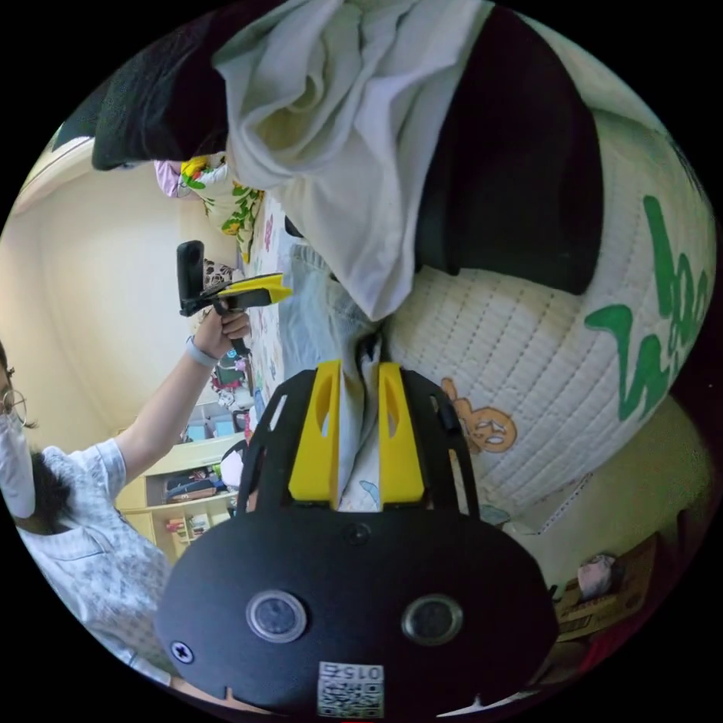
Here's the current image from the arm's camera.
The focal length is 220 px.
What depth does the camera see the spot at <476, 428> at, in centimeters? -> The spot at <476, 428> sits about 10.7 cm away.
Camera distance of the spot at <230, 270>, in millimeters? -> About 1464 mm.
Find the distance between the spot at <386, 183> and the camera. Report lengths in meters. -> The spot at <386, 183> sits about 0.070 m away.
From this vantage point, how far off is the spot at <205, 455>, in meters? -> About 2.089 m.
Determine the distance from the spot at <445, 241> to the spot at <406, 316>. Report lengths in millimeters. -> 69 mm or so.
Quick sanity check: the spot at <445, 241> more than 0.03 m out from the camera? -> yep
